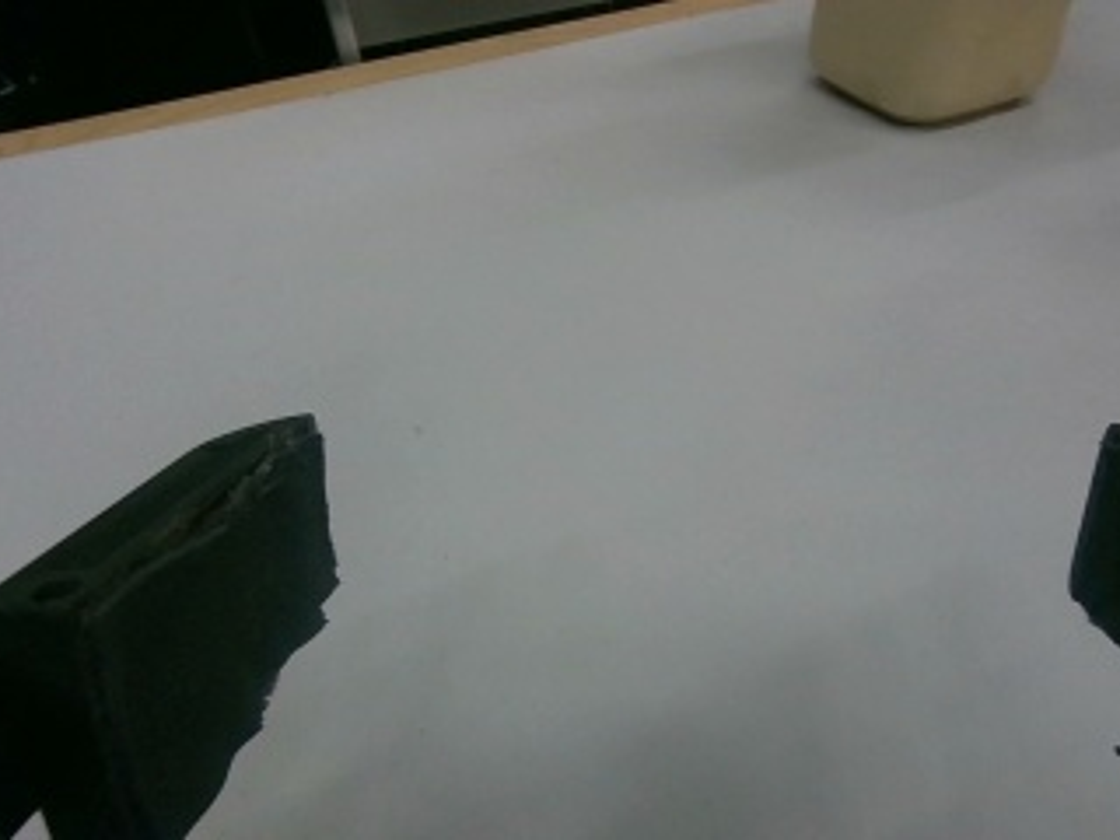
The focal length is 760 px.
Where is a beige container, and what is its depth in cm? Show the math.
Pixel: (936, 61)
Edges: (813, 61), (1055, 61)
Size in pixels = 1055 - 813 = 242 px
Real size ≈ 9.7 cm
Depth = focal length * real size / size in pixels = 760 * 9.7 / 242 = 30.5 cm
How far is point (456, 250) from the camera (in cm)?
25.6
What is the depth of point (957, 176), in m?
0.280
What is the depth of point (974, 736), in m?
0.133
